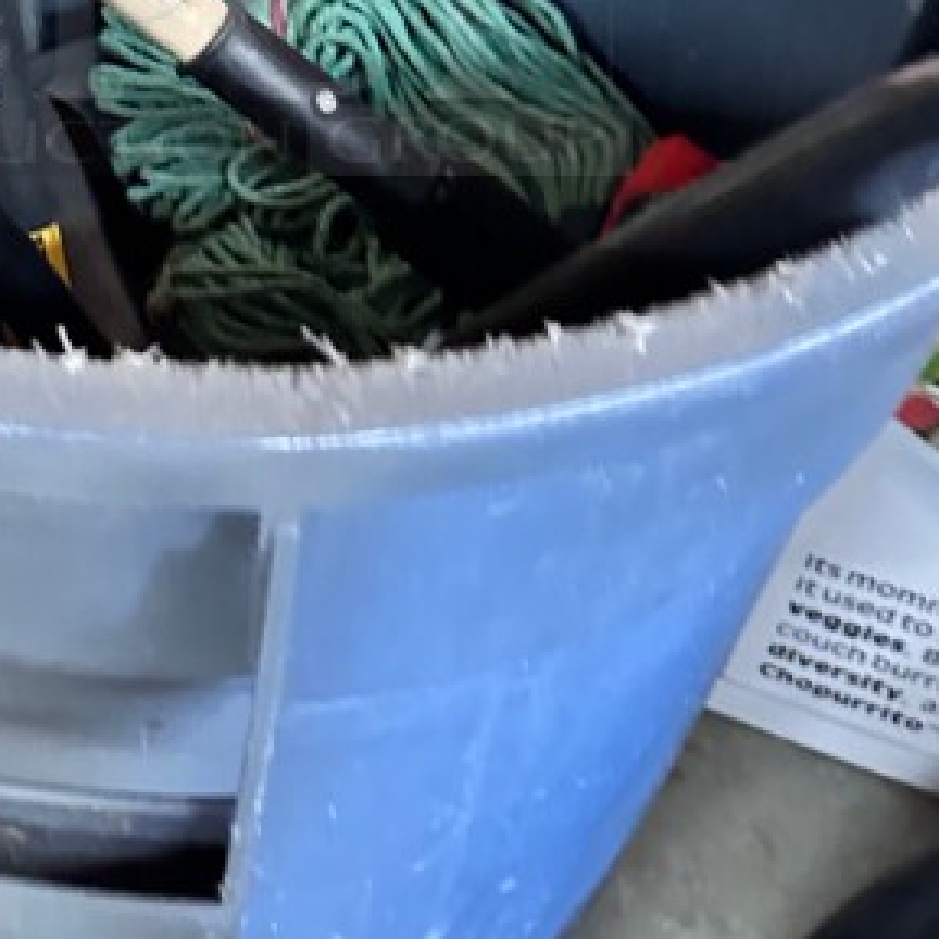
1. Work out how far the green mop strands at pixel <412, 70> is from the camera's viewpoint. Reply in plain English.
The green mop strands at pixel <412, 70> sits about 4.5ft away.
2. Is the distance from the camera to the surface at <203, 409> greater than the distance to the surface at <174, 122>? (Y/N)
N
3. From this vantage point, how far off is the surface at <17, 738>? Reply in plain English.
Somewhere near 3.2ft.
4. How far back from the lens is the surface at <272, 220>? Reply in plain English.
4.5ft or so.
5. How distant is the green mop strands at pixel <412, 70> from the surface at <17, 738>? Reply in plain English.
It comes to 1.4ft.
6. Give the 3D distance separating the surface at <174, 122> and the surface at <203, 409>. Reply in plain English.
Just about 1.8ft.
